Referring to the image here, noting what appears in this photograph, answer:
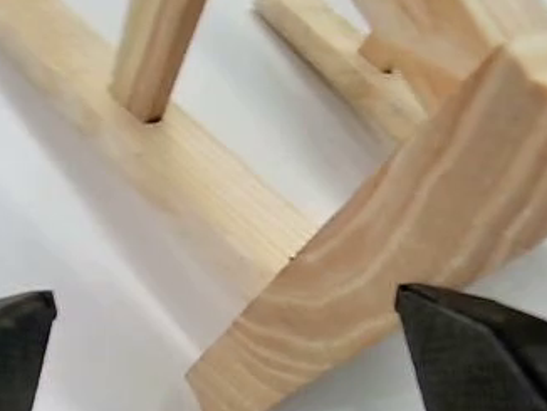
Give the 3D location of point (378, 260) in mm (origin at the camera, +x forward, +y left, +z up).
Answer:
(127, -25, -14)

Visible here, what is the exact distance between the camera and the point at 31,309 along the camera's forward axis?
8.4 cm

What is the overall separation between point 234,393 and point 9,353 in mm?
114

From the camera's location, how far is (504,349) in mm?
70

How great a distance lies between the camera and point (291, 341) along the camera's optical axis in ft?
0.52

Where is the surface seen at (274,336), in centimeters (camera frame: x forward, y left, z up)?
(16.1, -0.1, -4.2)

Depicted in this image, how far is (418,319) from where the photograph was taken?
9.2 cm

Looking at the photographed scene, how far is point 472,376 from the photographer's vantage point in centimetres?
7.6

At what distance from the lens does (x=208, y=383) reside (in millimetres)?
184

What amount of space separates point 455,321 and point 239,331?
0.10m

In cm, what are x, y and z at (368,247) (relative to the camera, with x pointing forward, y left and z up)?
(12.8, -2.3, -1.1)

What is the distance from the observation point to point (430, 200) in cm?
11.2

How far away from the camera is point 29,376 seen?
0.267 feet

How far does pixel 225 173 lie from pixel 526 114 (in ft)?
0.62

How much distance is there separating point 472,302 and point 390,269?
0.137ft

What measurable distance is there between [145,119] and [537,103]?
0.702 ft

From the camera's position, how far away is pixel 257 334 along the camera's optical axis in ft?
0.54
